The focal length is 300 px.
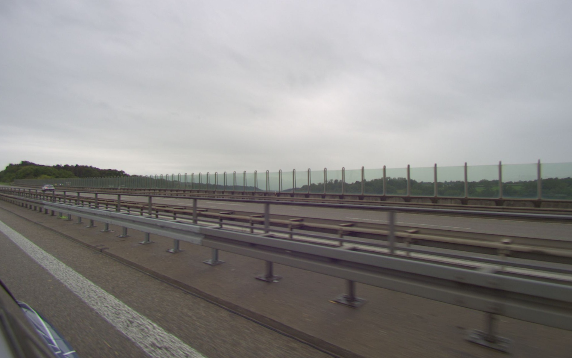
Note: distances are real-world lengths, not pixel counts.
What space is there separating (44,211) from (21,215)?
34.8 inches

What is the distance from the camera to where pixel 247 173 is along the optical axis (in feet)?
120

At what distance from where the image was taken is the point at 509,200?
19720 mm

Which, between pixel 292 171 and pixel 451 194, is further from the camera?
pixel 292 171

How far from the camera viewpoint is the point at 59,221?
1100 cm

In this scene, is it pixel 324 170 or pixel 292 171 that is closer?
pixel 324 170

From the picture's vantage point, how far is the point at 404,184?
24.3 meters

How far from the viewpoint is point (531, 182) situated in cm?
1915

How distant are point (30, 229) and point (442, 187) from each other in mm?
23765

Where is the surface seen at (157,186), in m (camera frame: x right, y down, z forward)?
(-22.97, 1.36, 52.92)

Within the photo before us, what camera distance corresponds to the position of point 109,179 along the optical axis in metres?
68.1

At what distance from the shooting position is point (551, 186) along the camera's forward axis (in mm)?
18556

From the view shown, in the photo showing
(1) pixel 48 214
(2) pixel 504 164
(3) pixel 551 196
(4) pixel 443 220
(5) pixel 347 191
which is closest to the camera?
(1) pixel 48 214

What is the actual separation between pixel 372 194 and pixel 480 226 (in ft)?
40.4

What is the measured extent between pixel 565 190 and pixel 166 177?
49.1m

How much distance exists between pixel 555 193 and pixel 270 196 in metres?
23.8

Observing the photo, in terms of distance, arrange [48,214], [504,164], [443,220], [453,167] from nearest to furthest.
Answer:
[48,214], [443,220], [504,164], [453,167]

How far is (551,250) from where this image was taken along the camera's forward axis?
391cm

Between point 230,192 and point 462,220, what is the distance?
27569mm

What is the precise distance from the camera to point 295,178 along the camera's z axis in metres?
31.7

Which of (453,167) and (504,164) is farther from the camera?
(453,167)

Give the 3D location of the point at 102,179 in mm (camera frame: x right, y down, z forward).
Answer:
(-44430, 149, 71542)

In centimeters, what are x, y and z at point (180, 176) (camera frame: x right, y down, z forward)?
(-1696, -45, 4752)
